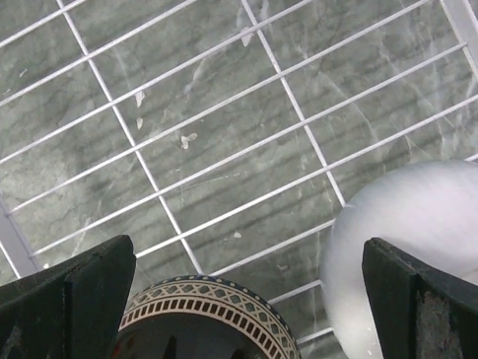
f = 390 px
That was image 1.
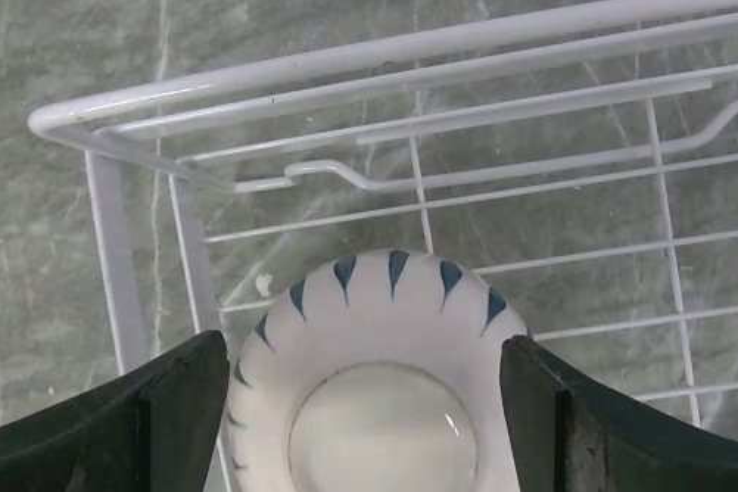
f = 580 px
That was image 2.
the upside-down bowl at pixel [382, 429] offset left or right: right by 2 mm
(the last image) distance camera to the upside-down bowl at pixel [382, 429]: 160 mm
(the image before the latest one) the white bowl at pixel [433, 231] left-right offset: right by 74 mm
